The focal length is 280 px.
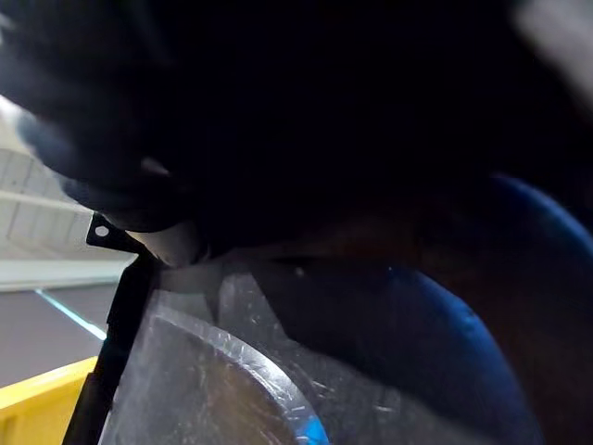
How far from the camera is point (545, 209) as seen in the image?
6.4 cm

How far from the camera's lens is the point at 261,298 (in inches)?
3.60

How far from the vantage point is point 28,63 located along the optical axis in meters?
0.039

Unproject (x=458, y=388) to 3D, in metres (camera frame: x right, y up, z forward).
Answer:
(0.036, -0.033, 0.059)

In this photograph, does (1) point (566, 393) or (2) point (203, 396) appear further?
(2) point (203, 396)

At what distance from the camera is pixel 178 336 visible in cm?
9.4

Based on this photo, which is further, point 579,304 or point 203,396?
point 203,396

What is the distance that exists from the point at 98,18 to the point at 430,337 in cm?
8.5

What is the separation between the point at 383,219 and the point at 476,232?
0.022m

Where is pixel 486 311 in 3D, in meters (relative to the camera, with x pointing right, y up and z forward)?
(0.045, -0.018, 0.063)

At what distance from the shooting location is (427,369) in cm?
6.3

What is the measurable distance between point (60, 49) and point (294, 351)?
0.074 metres

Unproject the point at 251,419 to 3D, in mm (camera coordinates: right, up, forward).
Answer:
(-9, -47, 70)

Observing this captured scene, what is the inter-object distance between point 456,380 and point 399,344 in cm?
1.3

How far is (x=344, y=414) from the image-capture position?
67mm

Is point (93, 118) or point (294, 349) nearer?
point (93, 118)

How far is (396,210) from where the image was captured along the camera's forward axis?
2.82 inches

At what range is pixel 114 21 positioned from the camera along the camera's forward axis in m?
0.038

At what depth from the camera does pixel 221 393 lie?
0.077 metres

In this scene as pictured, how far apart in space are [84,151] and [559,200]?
9.7 cm
